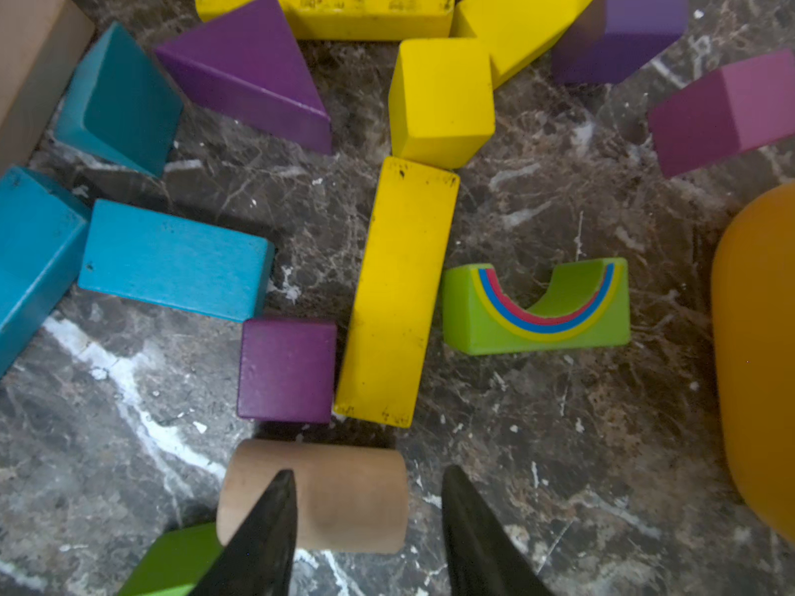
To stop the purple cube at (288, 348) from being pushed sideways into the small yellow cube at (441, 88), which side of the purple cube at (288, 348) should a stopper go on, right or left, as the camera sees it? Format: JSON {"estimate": "right"}
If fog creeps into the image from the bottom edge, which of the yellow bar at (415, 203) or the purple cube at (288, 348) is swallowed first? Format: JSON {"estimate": "the purple cube"}
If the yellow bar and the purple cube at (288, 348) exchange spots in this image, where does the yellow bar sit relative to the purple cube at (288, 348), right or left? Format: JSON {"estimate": "left"}
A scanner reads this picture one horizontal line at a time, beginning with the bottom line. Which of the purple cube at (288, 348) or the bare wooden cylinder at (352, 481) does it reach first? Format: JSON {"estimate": "the bare wooden cylinder"}
